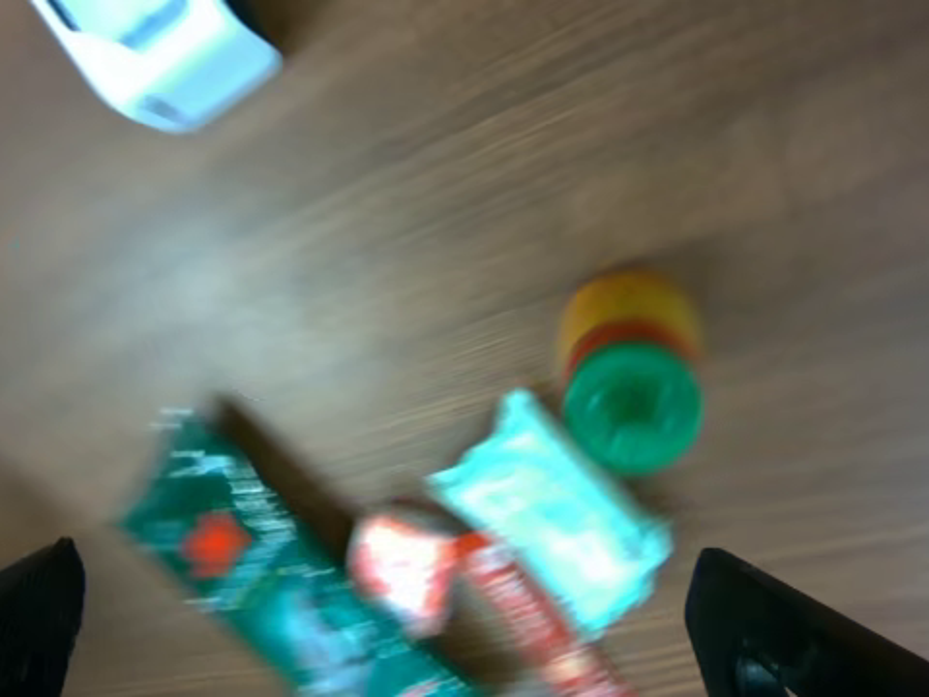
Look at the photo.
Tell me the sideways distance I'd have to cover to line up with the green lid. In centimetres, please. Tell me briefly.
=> Roughly 9.7 centimeters to the right.
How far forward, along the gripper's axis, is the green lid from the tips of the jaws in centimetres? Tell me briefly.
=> Estimated 14.4 centimeters.
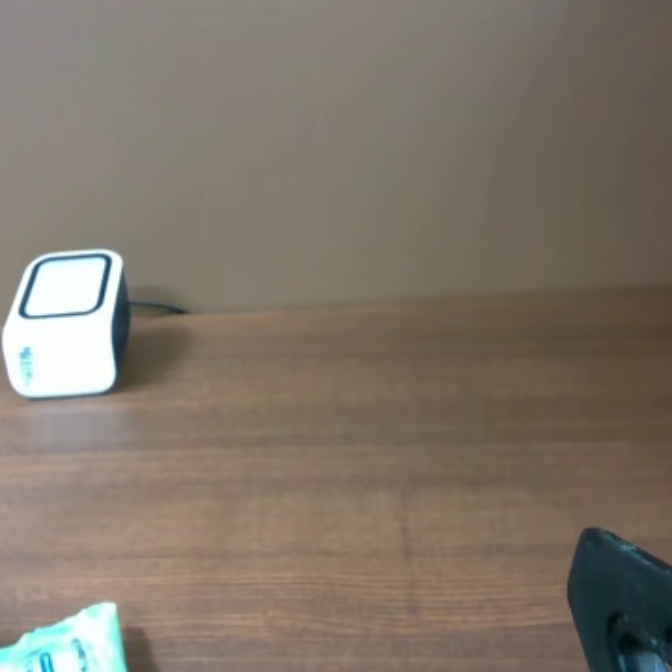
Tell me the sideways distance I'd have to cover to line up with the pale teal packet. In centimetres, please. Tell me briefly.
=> Roughly 8.7 centimeters to the left.
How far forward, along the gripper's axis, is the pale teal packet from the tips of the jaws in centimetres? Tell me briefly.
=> Estimated 10.5 centimeters.
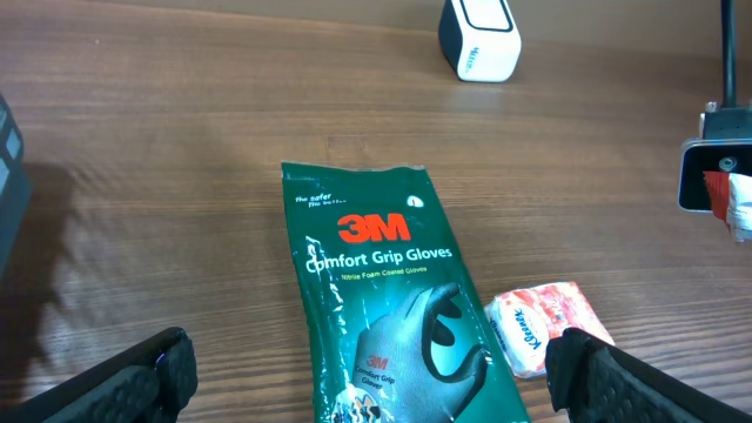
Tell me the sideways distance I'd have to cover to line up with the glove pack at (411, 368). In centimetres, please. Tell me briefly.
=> Roughly 2.2 centimeters to the right.
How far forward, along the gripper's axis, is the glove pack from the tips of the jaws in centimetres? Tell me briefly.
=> Estimated 9.9 centimeters.
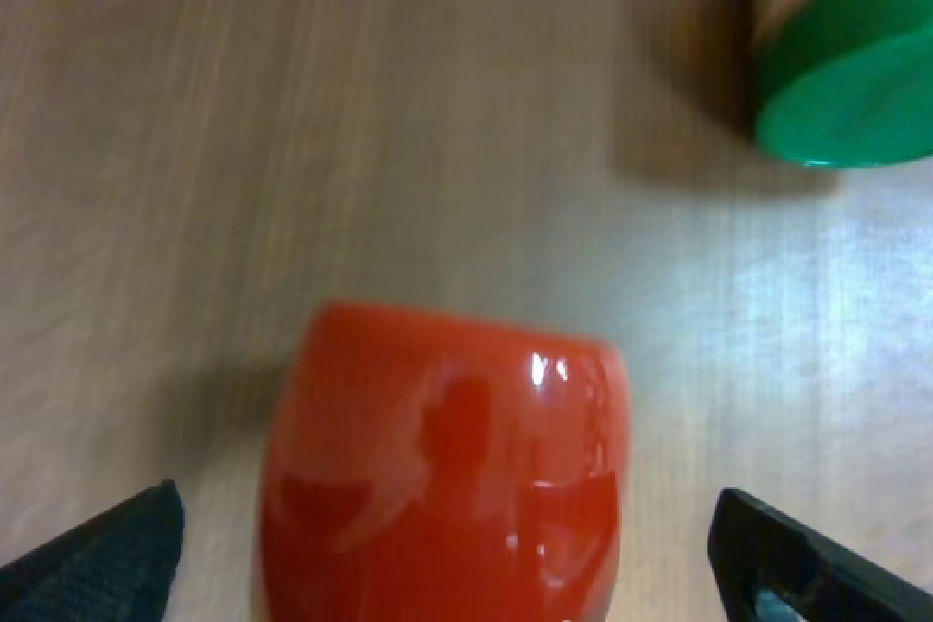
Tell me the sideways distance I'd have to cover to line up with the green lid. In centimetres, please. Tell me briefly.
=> Roughly 10.9 centimeters to the right.
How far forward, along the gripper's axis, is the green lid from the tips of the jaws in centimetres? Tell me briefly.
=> Estimated 8.2 centimeters.
